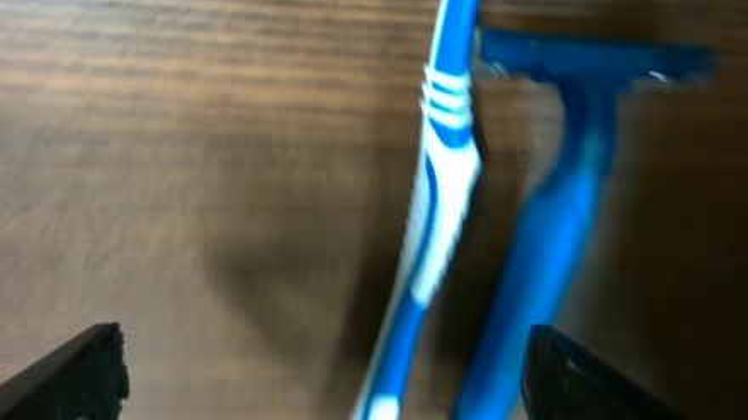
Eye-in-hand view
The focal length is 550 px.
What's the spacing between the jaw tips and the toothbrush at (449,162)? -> 4.5 cm
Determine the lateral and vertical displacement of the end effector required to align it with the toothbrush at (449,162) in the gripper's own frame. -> 2.6 cm right, 2.1 cm up
